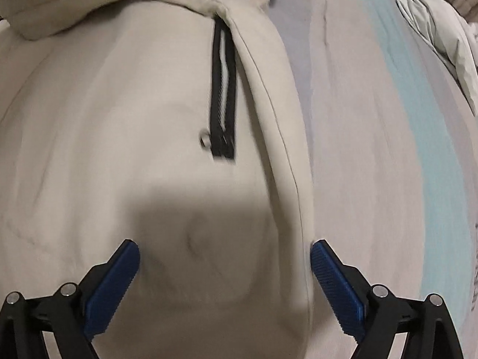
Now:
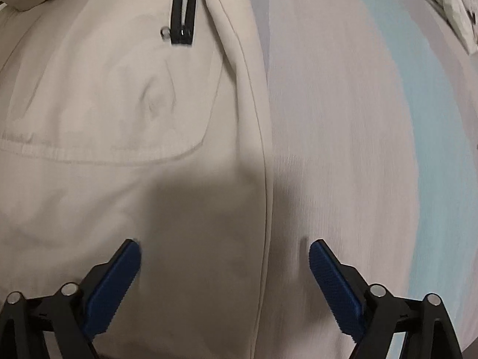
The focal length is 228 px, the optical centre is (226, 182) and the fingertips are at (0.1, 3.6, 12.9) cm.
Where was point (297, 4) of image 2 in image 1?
[337, 90]
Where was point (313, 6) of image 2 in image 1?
[350, 92]
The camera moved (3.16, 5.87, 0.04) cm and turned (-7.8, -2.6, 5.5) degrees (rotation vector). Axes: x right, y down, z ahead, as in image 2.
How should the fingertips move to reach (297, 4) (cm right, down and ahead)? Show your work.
Same point in image 1: (337, 90)
Lens distortion: too large to triangulate
Depth by eye ≈ 15.6 cm
Right of the camera ≈ 6.6 cm
Down from the camera ≈ -16.4 cm
Offset = (right, down, depth) - fingertips = (6.6, -16.4, 15.6) - (0.1, 3.6, 12.9) = (6.5, -20.0, 2.7) cm
Between the fingers? no
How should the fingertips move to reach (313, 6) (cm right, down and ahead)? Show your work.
Same point in image 1: (350, 92)
Lens distortion: too large to triangulate
Depth by eye ≈ 15.8 cm
Right of the camera ≈ 8.3 cm
Down from the camera ≈ -16.8 cm
Offset = (right, down, depth) - fingertips = (8.3, -16.8, 15.8) - (0.1, 3.6, 12.9) = (8.2, -20.4, 2.9) cm
Between the fingers? no
